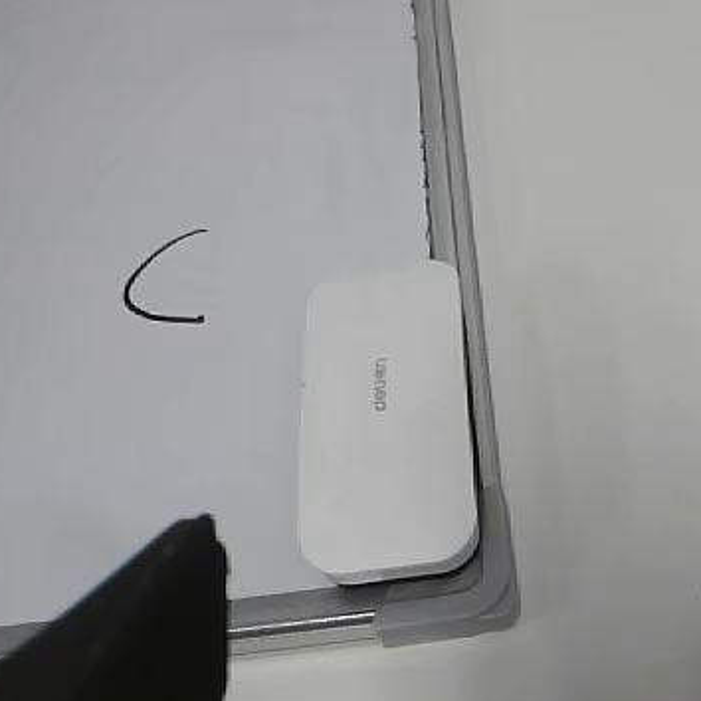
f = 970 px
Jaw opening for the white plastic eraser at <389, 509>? That'd be about 5.9 cm.
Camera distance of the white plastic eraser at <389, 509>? I'd say 32.4 cm.
